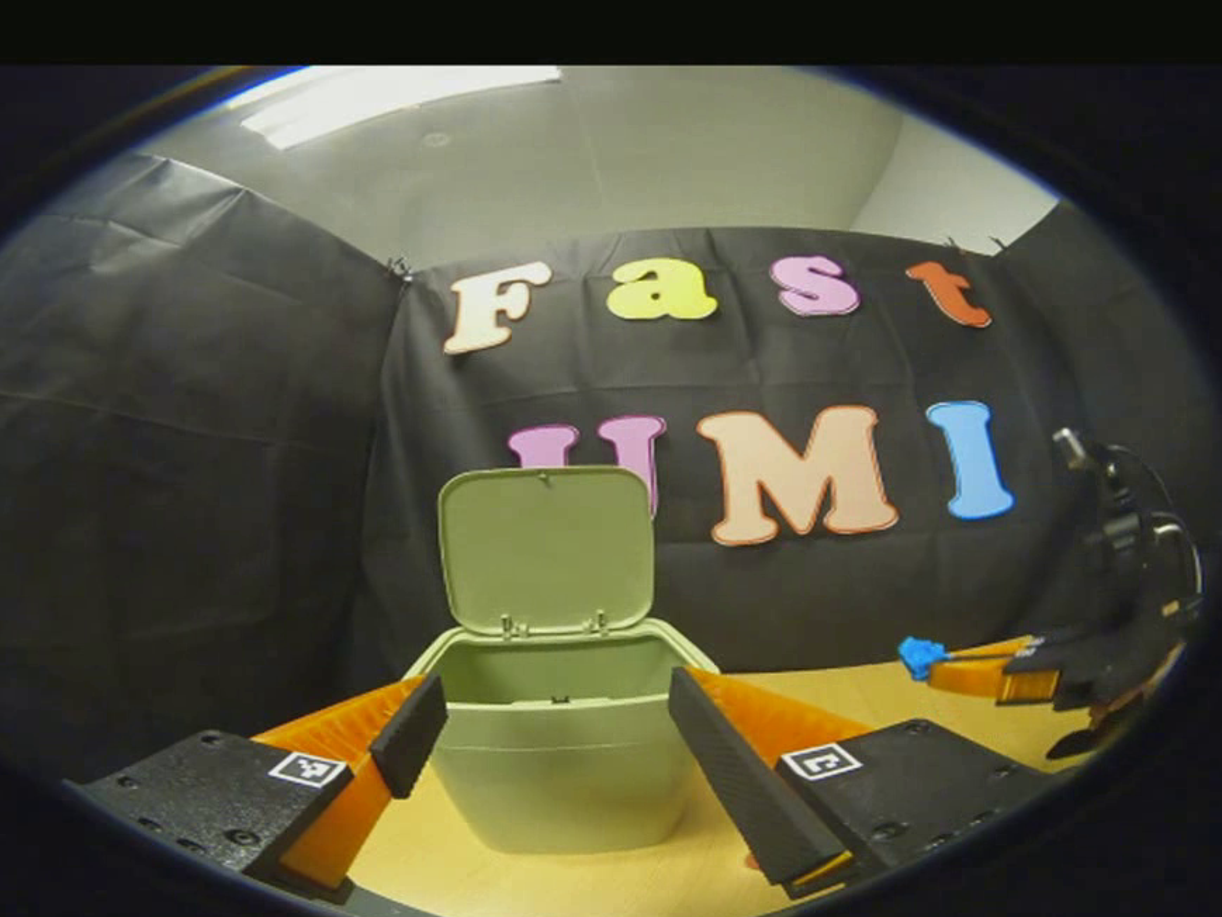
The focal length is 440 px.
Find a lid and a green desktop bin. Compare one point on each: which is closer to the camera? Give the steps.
Lid: pixel (547, 543), depth ≈ 40.2 cm
Green desktop bin: pixel (560, 754), depth ≈ 23.2 cm
Depths: 23.2 < 40.2
Closer to the camera: green desktop bin
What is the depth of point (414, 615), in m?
0.959
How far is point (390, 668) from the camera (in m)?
0.951
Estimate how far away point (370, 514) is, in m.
0.950
